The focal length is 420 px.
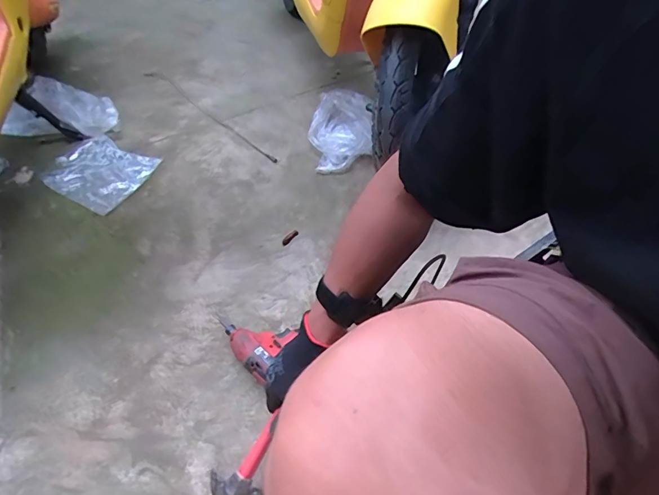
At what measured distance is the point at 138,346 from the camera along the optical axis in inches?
26.10

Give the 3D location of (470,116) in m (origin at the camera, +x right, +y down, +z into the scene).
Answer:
(0.093, -0.086, 0.273)

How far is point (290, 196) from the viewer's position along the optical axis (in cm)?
88.4

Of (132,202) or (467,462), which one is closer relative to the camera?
(467,462)

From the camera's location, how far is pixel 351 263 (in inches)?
16.18

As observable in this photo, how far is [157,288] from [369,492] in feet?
2.236

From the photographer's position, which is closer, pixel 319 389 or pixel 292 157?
pixel 319 389

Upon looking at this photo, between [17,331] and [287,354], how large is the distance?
0.489 meters

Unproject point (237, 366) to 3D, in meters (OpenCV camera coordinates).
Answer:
(-0.144, 0.185, 0.649)

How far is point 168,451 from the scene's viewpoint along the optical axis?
56.8 cm

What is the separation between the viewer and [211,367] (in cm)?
64.8

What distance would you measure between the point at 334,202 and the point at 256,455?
0.513 metres

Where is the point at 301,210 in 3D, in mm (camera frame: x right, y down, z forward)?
(-59, -76, 855)

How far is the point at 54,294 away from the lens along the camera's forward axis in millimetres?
741

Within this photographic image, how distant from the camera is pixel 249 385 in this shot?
2.084ft

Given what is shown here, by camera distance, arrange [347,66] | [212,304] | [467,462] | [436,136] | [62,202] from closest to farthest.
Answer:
[467,462], [436,136], [212,304], [62,202], [347,66]

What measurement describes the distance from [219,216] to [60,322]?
335 millimetres

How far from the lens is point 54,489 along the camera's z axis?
20.95 inches

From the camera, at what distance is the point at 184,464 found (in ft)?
1.835

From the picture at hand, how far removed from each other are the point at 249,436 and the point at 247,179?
0.543 meters

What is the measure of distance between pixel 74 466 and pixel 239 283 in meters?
0.347

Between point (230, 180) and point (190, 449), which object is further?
point (230, 180)

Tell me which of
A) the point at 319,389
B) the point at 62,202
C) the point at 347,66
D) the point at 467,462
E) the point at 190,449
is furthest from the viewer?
the point at 347,66
